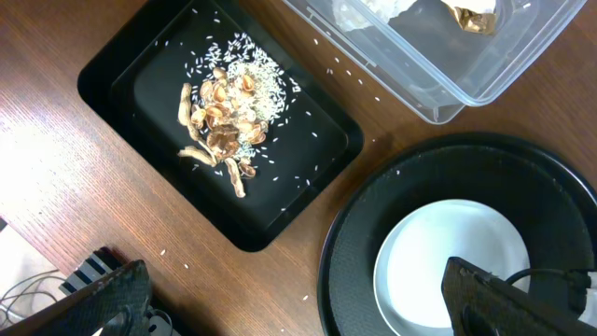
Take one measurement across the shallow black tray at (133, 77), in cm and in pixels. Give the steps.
Physical size ≈ 27.6 cm
Edge pixels: (129, 21), (312, 199)
Size in the image = √((312 - 129)² + (199 - 21)²) = 255 px
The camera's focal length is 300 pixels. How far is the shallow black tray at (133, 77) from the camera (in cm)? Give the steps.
Depth = focal length · physical size / size in the image = 300 · 27.6 / 255 = 32.5 cm
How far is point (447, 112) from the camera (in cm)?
35.8
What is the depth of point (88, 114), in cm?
35.6
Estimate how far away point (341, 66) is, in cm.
36.0
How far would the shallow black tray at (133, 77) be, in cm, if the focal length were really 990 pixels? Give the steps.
Depth = focal length · physical size / size in the image = 990 · 27.6 / 255 = 107.2 cm
